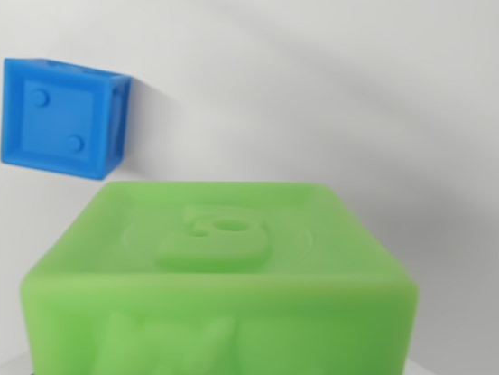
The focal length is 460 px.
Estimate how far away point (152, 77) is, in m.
0.28
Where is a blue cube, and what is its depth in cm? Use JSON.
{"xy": [64, 110], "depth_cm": 23.5}
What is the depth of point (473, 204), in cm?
29.6
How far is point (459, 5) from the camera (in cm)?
26.3
